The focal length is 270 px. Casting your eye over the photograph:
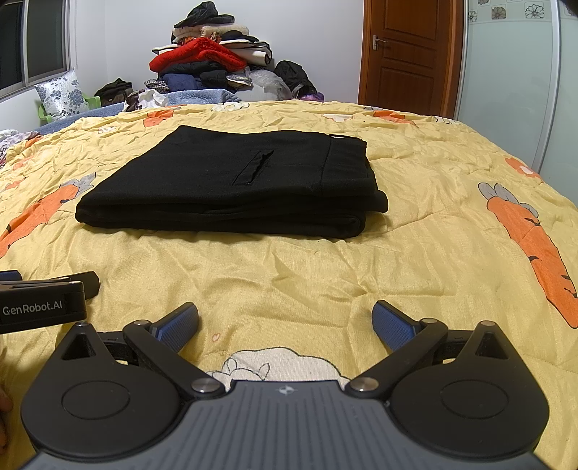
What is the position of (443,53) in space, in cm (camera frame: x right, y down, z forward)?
(145.4, -180.6, 176.6)

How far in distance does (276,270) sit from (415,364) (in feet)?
0.38

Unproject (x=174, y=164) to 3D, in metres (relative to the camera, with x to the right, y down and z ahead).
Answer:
(-0.116, -0.080, 0.246)

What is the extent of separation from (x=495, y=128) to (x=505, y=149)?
0.13 m

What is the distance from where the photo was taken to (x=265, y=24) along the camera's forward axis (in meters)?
1.83

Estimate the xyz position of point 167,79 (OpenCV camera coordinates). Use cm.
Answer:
(-87.4, -117.1, 151.6)

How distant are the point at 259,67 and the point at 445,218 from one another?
7.194 ft

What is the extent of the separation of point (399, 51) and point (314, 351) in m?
2.69

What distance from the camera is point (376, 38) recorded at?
1810 mm

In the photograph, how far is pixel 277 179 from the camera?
0.20 m

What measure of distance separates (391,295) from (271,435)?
128mm

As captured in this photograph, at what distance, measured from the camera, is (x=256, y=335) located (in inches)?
5.23

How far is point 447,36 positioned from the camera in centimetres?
163.9

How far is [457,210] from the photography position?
0.739 ft

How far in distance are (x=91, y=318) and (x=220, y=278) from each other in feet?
0.30

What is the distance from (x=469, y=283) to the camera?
0.15 meters

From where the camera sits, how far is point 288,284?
0.16 metres

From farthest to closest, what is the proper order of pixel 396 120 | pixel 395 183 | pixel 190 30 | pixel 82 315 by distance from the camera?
1. pixel 190 30
2. pixel 396 120
3. pixel 395 183
4. pixel 82 315

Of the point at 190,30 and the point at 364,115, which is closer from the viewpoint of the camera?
the point at 364,115

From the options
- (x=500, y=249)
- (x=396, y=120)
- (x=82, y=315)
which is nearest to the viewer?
(x=82, y=315)

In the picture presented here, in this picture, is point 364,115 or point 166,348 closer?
point 166,348

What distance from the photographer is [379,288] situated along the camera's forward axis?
15.6 cm

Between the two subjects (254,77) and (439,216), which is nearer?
(439,216)
